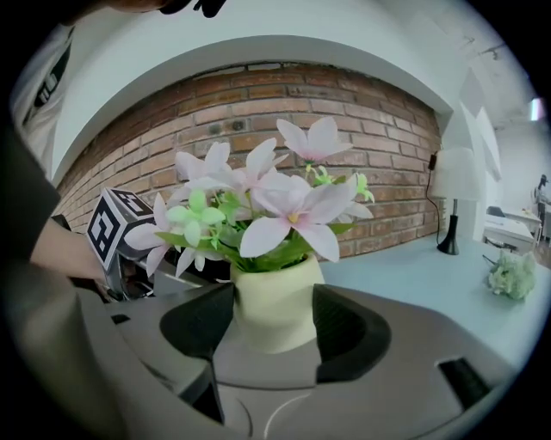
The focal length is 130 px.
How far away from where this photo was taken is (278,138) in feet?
1.076

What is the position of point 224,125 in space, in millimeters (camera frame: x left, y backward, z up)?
(146, -314, 270)

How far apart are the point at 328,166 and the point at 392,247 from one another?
39.5 centimetres

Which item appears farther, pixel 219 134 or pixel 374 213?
pixel 374 213

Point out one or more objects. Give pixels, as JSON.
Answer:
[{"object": "cream pot", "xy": [271, 314]}]

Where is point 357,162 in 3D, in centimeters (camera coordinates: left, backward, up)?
(-25.8, -34.5, 17.5)

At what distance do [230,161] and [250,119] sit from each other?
140 millimetres

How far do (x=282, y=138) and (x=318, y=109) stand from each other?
0.155 m

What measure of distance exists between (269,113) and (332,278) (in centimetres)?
49.0

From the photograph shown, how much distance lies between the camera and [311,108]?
0.314m

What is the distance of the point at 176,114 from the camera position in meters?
0.293

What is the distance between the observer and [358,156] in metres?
0.342

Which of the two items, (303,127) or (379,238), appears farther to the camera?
(379,238)

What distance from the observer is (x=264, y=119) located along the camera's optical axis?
0.317m

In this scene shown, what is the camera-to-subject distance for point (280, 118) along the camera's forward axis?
1.041 feet

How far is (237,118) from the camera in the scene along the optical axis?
0.312 metres

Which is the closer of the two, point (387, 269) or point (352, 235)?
point (387, 269)

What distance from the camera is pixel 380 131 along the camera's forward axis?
32.6cm
